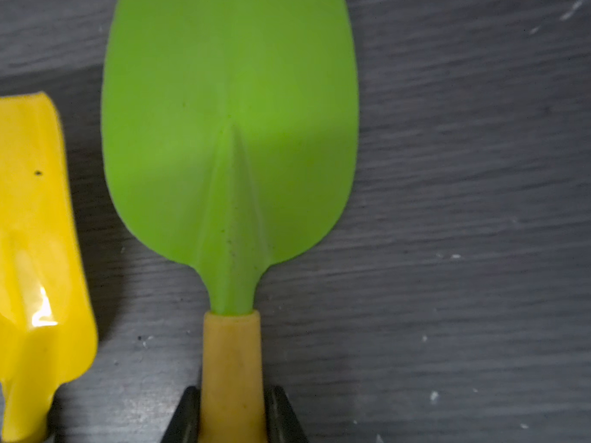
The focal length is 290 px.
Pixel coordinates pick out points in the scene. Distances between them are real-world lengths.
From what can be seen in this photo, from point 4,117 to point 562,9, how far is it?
154 mm

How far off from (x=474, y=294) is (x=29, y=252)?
13.8 centimetres

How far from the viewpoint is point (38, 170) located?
0.072 metres

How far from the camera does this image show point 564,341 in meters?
0.098

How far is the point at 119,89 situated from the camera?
0.078m

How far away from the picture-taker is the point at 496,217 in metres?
0.096

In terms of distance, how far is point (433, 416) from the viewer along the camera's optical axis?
0.097 m

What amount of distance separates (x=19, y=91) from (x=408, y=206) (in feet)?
0.432

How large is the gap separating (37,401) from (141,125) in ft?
0.303

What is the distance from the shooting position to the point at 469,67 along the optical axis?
9.5 centimetres

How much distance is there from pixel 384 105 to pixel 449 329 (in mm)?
65

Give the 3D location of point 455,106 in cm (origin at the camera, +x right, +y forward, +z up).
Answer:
(4.4, 9.5, 3.0)

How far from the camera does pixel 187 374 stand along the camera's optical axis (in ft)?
0.294

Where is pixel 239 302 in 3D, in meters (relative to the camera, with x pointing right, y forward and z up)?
(-0.016, 0.079, -0.021)

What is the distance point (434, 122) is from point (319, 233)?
0.044m

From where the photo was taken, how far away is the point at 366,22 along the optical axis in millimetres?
92

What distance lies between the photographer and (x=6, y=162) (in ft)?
0.231

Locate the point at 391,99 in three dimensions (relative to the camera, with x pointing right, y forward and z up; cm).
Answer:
(2.6, 9.3, 3.3)
